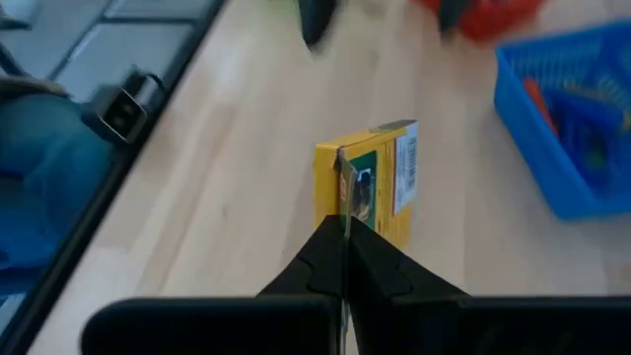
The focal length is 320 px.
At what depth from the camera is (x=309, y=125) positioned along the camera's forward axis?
33.0 cm

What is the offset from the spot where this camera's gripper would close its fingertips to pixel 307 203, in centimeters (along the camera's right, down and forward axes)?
(-1.7, 0.7, 17.7)

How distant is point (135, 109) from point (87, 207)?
0.111m

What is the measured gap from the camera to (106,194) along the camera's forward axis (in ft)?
1.060

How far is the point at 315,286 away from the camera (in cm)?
6.1

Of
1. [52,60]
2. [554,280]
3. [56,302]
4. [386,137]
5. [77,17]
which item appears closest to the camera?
[386,137]

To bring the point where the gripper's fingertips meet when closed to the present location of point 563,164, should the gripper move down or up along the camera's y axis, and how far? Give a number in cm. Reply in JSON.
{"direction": "up", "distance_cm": 2.6}

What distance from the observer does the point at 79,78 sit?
5.988 ft

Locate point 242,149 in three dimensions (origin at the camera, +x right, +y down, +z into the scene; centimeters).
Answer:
(-7.4, -2.7, 32.7)

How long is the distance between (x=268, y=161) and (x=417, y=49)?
212 mm

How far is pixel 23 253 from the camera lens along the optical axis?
597 millimetres

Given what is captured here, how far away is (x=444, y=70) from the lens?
1.118ft

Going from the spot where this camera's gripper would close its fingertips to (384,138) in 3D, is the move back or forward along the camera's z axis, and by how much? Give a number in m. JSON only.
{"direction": "forward", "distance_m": 0.020}

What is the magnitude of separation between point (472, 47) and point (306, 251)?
1.191 ft

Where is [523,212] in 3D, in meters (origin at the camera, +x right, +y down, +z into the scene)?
(0.168, 0.030, 0.255)

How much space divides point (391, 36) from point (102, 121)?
32.6cm

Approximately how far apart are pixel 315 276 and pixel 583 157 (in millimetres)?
283

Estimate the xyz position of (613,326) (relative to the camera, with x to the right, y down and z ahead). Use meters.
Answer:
(0.033, 0.017, 0.035)

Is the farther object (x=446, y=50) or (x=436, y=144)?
(x=446, y=50)

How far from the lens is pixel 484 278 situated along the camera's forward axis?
0.771 feet

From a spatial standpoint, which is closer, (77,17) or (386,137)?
(386,137)

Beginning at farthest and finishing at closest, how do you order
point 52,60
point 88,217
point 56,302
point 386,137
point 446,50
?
point 52,60 > point 446,50 > point 88,217 > point 56,302 > point 386,137

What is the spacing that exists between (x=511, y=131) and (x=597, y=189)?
0.078 metres

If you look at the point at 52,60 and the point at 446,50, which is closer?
the point at 446,50

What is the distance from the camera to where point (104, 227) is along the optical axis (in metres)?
0.306

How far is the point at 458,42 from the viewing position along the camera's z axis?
0.358 metres

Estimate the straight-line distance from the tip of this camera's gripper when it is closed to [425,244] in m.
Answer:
0.168
